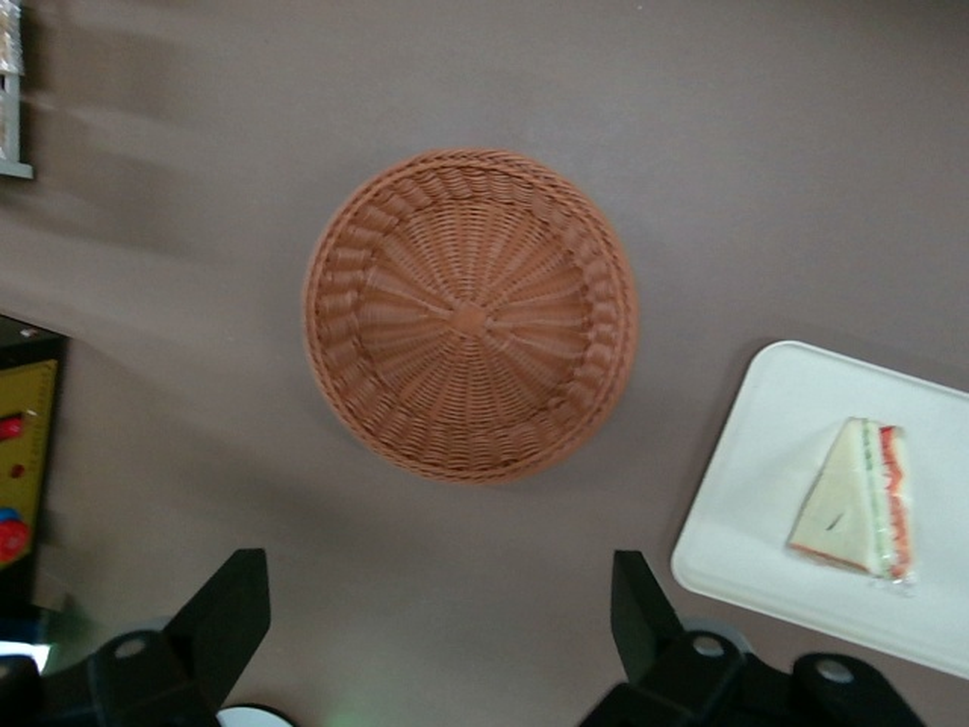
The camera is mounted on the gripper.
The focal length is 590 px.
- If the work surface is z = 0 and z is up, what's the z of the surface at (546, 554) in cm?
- ~0.0 cm
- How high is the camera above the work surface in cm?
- ~55.8 cm
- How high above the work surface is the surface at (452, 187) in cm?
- ~3.0 cm
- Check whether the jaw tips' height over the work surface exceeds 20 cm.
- yep
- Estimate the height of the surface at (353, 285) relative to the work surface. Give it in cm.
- ~2.0 cm
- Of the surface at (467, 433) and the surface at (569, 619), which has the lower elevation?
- the surface at (569, 619)
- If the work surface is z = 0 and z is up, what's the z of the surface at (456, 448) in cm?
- ~3.2 cm
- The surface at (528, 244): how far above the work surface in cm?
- ~1.6 cm
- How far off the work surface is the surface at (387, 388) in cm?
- ~1.5 cm
